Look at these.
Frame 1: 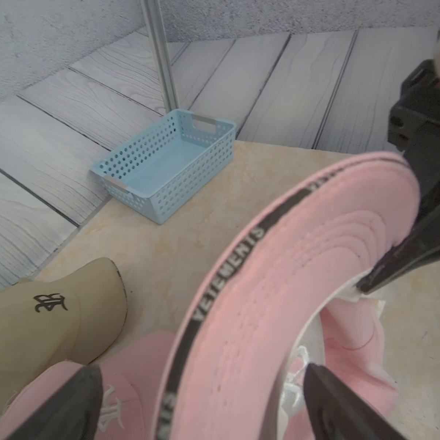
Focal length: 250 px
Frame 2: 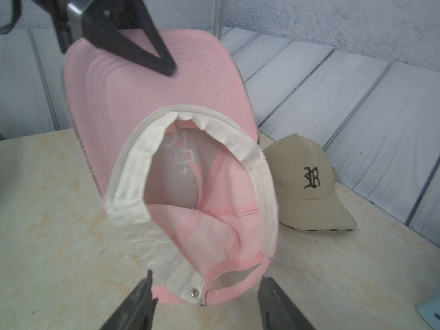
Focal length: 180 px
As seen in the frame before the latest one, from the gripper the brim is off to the right.
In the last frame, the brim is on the left.
